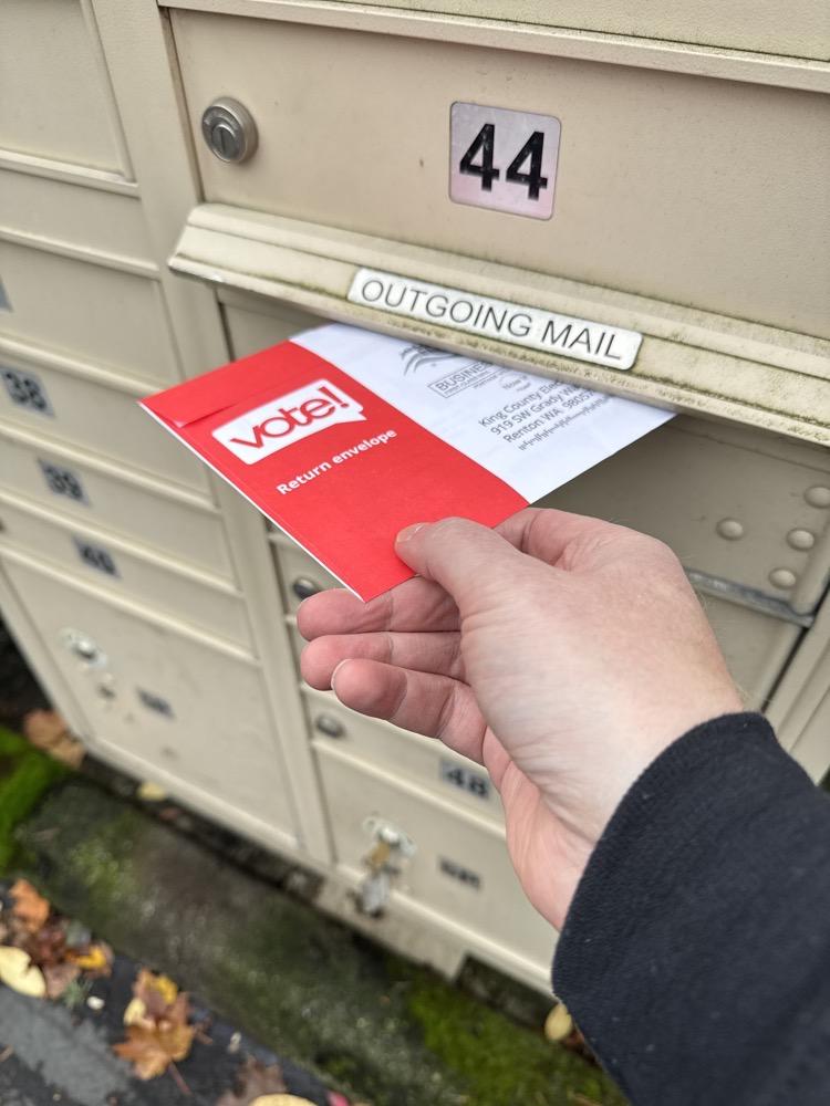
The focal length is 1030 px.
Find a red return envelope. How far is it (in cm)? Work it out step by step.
Pixel: (390, 440)
Opposite edges: (142, 405), (660, 423)
Span in pixels = sqrt((660 - 142)**2 + (423 - 405)**2) = 518 px
Physical span ~ 19.9 cm
Depth = focal length * physical span / span in pixels = 1030 * 19.9 / 518 = 39.6 cm
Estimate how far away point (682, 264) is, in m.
0.386
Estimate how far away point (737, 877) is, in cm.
33.3
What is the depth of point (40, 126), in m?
0.487
